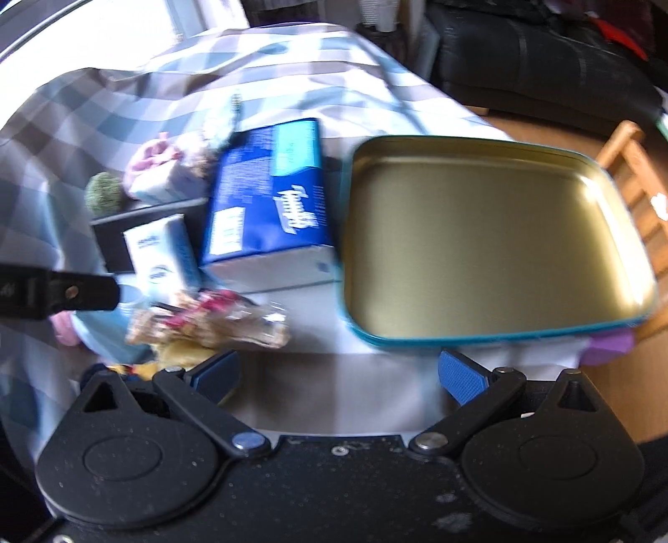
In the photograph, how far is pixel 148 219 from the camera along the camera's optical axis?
0.26m

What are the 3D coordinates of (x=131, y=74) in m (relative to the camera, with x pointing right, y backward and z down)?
(-0.516, -0.513, -0.494)

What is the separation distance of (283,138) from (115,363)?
0.863ft

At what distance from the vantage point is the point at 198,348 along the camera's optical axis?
19.1cm

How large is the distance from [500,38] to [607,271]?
2.829 ft

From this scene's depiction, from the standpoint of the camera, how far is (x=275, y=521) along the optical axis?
0.04 m

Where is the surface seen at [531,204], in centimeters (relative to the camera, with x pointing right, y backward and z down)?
(20.0, -27.9, -7.4)

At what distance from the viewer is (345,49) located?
48.9 cm

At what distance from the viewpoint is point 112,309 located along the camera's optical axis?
0.13 meters

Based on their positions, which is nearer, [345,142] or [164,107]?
[345,142]

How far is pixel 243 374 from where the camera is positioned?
232mm

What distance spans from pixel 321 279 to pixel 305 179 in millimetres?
82

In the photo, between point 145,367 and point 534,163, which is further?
point 534,163

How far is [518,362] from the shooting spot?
23.8 cm

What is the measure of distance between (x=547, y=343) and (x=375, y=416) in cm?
16.7

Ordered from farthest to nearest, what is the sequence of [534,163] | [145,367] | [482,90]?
[482,90], [534,163], [145,367]

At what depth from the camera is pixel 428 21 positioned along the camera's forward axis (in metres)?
0.80

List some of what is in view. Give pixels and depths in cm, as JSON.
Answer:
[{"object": "empty tin tray", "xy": [493, 234], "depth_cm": 26.8}]
